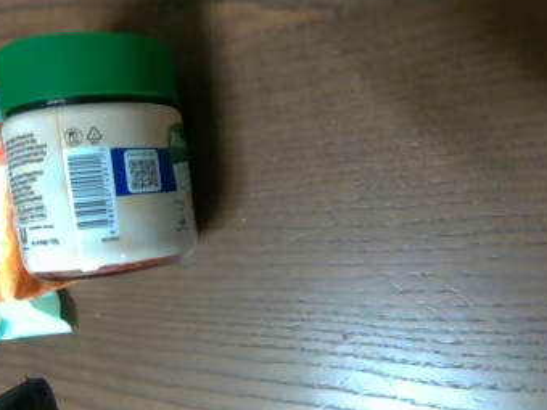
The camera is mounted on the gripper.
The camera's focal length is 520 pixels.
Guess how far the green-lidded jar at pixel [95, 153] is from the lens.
Looks like 7.3 in.
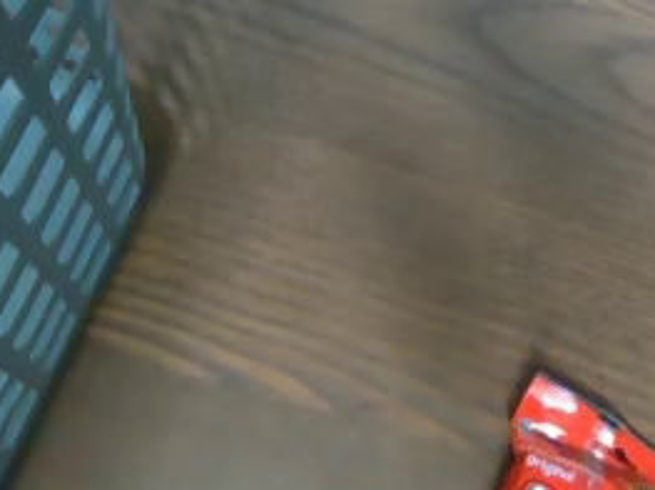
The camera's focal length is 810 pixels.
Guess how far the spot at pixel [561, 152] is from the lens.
Looks like 18.4 in.
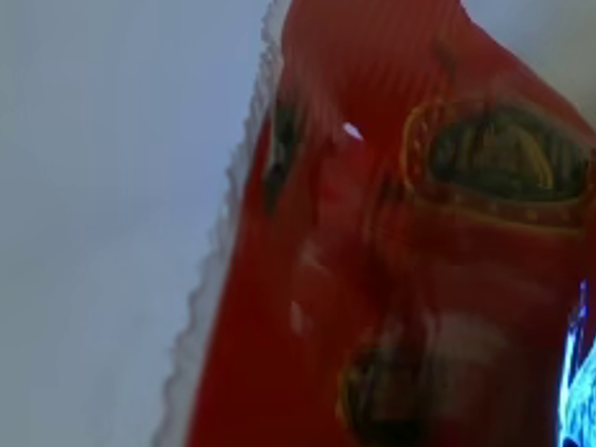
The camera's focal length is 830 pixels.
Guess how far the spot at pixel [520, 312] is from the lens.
Looks like 3.1 in.
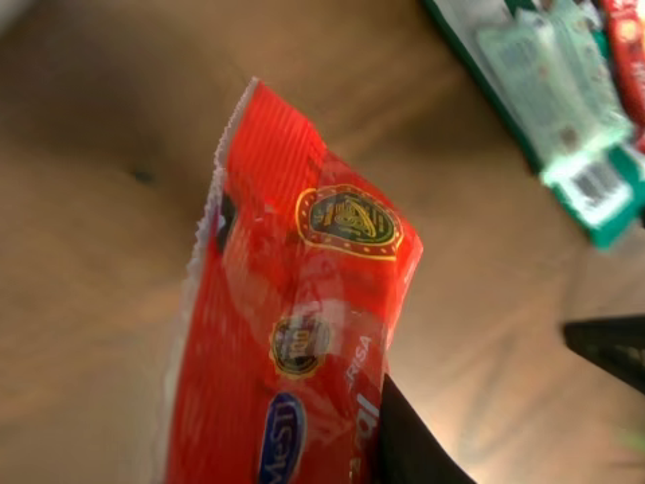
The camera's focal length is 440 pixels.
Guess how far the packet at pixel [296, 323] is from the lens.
Looks like 3.0 in.
